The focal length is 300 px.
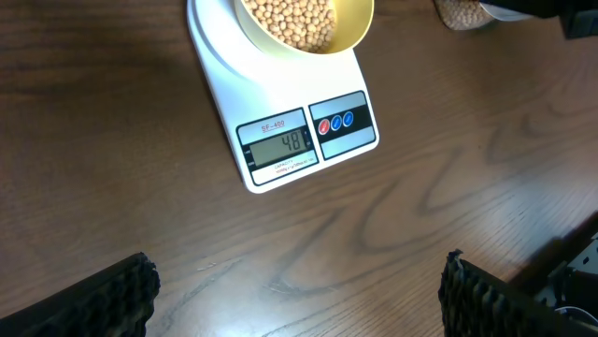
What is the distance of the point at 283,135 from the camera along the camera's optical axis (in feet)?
0.912

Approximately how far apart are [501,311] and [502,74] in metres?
0.477

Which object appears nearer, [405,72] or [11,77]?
[11,77]

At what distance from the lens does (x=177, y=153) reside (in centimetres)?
26.0

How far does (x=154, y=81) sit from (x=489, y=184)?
16.40 inches

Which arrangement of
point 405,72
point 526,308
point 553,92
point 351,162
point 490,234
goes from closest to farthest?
point 526,308 → point 351,162 → point 405,72 → point 490,234 → point 553,92

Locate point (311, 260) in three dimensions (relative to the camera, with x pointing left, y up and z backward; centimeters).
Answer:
(-0.9, -9.0, -29.6)

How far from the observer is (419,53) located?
381 mm

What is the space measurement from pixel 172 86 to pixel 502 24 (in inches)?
18.92

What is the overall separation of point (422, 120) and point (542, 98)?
0.258m

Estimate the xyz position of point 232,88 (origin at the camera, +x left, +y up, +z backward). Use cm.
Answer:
(6.0, 6.8, -26.0)

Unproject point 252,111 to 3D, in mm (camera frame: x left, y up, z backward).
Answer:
(43, 49, -266)

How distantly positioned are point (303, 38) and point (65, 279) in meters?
0.265

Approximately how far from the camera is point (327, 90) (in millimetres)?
297

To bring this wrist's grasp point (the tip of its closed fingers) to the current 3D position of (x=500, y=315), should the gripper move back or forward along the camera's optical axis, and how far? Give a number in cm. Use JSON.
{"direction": "back", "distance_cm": 2.3}

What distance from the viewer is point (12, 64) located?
0.222m

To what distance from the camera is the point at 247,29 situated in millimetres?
227

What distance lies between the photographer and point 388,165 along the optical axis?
34.4 centimetres

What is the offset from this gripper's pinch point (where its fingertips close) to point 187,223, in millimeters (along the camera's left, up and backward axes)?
(96, -13, -161)

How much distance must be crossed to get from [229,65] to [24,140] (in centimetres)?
16.0

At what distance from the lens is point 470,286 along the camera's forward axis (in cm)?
8.4

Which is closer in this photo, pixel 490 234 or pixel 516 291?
pixel 516 291

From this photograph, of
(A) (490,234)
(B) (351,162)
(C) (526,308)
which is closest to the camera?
(C) (526,308)

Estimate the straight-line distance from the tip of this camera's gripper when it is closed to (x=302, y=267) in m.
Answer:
0.206

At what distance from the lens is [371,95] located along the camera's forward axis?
13.61 inches

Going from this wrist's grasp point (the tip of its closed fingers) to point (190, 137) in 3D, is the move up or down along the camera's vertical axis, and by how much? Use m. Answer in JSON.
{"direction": "up", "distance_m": 0.061}

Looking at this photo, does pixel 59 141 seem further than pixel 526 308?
Yes
